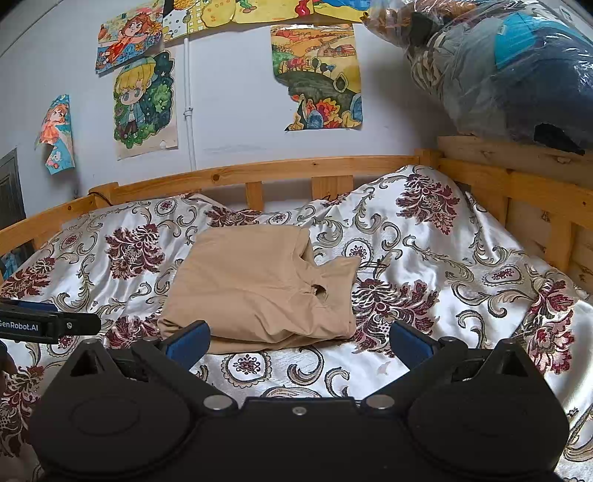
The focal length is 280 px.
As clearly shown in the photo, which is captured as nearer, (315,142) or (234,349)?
(234,349)

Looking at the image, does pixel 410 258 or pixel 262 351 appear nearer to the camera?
pixel 262 351

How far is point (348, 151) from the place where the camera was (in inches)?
31.04

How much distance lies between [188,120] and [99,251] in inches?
19.25

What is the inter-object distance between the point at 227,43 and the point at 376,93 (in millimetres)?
495

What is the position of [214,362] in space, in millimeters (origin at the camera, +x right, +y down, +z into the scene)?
(-110, 135, 321)

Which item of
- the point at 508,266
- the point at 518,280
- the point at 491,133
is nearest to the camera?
the point at 518,280

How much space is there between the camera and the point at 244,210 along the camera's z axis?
77.4cm

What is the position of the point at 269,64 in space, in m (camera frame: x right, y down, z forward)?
(-0.096, -0.575, 0.691)

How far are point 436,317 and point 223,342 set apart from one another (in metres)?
0.279

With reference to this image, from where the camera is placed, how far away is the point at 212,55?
674mm

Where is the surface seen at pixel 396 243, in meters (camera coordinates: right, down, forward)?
(0.177, -0.023, 0.499)

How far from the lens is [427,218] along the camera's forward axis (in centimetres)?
51.1

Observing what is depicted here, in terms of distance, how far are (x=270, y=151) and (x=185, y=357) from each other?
2.546 ft

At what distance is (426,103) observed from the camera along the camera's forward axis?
0.716 metres

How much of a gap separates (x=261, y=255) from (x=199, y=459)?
41.0 centimetres

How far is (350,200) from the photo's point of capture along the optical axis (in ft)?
2.220

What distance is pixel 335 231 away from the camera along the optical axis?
1.943 ft

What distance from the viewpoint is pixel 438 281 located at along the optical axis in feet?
1.234

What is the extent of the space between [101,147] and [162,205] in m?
0.432

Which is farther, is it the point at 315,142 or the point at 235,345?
the point at 315,142

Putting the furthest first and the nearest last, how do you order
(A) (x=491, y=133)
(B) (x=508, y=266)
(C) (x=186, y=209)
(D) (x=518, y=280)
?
(C) (x=186, y=209), (A) (x=491, y=133), (B) (x=508, y=266), (D) (x=518, y=280)

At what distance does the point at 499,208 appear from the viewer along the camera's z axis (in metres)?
0.457
